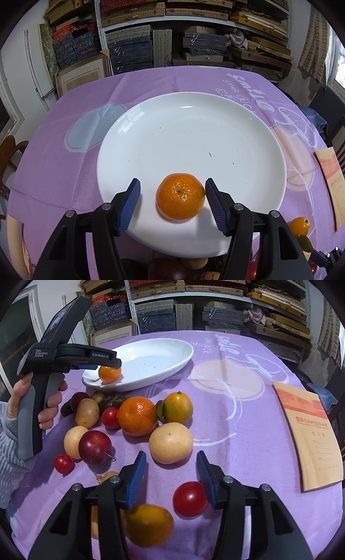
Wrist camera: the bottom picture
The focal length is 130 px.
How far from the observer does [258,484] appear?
0.334 feet

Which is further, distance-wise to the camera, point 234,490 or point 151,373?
point 151,373

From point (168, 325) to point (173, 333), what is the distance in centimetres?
77.5

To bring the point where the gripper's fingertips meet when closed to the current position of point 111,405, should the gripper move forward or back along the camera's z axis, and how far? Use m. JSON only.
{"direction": "forward", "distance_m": 0.045}

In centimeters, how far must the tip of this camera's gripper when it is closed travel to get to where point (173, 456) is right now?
1.4

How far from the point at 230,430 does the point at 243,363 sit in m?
0.221

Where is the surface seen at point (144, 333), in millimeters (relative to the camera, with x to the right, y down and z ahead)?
(-274, -951, 1169)

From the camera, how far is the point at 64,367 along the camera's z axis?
11.7 centimetres

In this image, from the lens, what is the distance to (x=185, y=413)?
0.474 feet

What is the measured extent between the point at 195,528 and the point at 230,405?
0.161m

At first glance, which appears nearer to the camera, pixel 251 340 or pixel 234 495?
pixel 234 495

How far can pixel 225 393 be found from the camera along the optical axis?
0.193 metres

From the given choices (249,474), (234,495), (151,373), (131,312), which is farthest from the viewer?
(131,312)

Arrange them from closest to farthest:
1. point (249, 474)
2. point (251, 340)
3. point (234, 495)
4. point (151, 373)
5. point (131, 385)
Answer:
1. point (234, 495)
2. point (249, 474)
3. point (131, 385)
4. point (151, 373)
5. point (251, 340)

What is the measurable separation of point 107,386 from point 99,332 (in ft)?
5.077

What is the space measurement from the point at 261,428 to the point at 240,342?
43.6cm

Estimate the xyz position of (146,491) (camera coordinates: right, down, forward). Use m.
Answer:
(-0.023, 0.068, 0.115)

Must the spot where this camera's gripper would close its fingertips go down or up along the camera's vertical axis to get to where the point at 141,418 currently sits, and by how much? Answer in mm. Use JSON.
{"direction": "up", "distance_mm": 40}

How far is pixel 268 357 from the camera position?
0.304 metres

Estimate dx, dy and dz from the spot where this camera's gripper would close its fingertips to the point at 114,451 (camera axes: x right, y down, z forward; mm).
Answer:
(-68, -1, 19)

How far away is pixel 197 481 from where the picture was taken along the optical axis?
11.6 cm

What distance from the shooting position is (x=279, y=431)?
0.450 ft

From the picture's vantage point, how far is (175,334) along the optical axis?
19.89 inches

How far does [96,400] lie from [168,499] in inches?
7.22

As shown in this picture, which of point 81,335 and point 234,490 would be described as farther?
point 81,335

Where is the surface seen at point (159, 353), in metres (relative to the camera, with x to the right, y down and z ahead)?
(-0.028, -0.181, 0.317)

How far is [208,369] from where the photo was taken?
0.249 m
